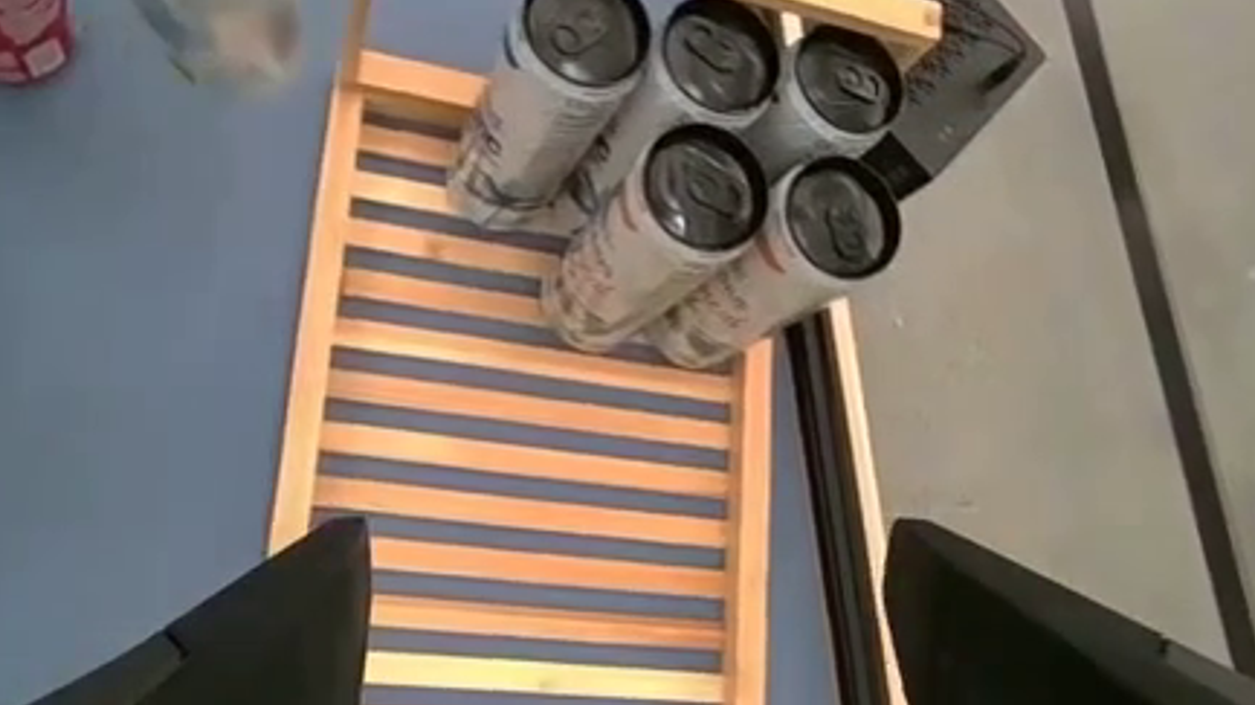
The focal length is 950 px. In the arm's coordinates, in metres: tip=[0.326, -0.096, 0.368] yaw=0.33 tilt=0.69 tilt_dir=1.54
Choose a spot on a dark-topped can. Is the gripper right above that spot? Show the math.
Dark-topped can: pixel (575, 44)
Spot straight below the gripper: (351, 644)
Offset right in the picture ≈ 0.059 m
Offset up in the picture ≈ 0.222 m
Picture right, in the arm's axes = (cos(yaw), sin(yaw)) = (cos(0.33), sin(0.33)) = (0.946, 0.324)
Picture up, in the arm's axes = (-sin(yaw), cos(yaw)) = (-0.324, 0.946)
Move = offset right · picture right + offset up · picture up = 0.059 · (0.946, 0.324) + 0.222 · (-0.324, 0.946) = (-0.016, 0.229) m
Goal = tip + move = (0.326, -0.096) + (-0.016, 0.229) = (0.310, 0.133) m
Length of the move = √((-0.016)² + 0.229²) = 0.230 m
Lined up (within 0.02 m)? 0.230 ≥ 0.02, so no
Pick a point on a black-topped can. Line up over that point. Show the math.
Black-topped can: pixel (676, 221)
Spot straight below the gripper: (351, 644)
Offset right in the picture ≈ 0.102 m
Offset up in the picture ≈ 0.154 m
Picture right, in the arm's axes = (cos(yaw), sin(yaw)) = (cos(0.33), sin(0.33)) = (0.946, 0.324)
Picture up, in the arm's axes = (-sin(yaw), cos(yaw)) = (-0.324, 0.946)
Move = offset right · picture right + offset up · picture up = 0.102 · (0.946, 0.324) + 0.154 · (-0.324, 0.946) = (0.047, 0.179) m
Goal = tip + move = (0.326, -0.096) + (0.047, 0.179) = (0.373, 0.083) m
Length of the move = √(0.047² + 0.179²) = 0.185 m
Lined up to begin with (within 0.02 m)? 0.185 ≥ 0.02, so no
